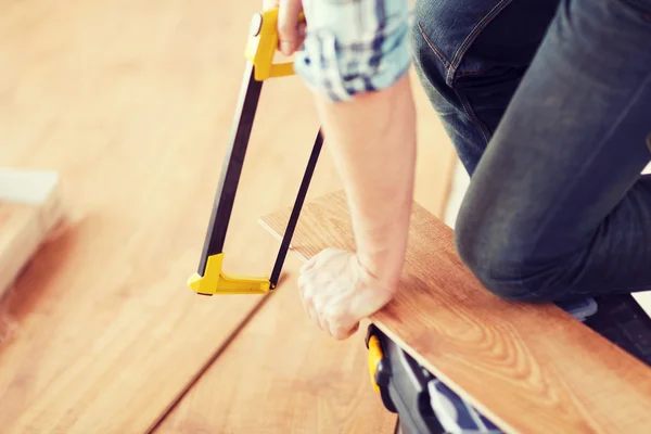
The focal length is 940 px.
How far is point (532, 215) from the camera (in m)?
1.124
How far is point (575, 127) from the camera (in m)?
1.067
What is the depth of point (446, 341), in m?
1.165
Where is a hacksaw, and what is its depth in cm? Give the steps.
Pixel: (235, 162)
Opposite edges: (229, 292), (272, 10)
Apparent span = √((272 - 229)² + (292 - 10)²) = 285 px
Physical span ≈ 36.0 cm
Depth = focal length × physical span / apparent span = 940 × 36.0 / 285 = 118.7 cm
